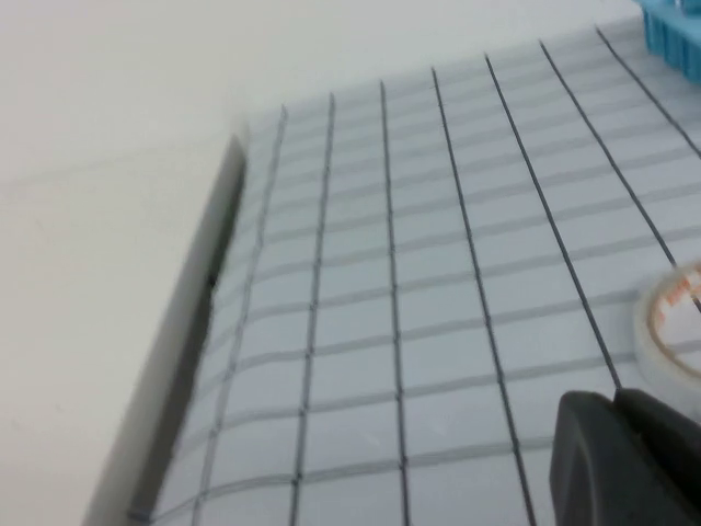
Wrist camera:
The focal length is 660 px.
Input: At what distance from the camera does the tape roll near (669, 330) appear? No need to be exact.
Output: ~306 mm
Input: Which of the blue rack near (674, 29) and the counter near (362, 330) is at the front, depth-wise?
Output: the counter
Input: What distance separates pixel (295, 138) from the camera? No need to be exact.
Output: ~579 mm
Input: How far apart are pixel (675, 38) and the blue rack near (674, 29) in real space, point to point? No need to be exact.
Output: ~39 mm
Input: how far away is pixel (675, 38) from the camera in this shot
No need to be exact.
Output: ~490 mm
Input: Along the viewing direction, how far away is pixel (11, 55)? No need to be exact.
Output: ~603 mm
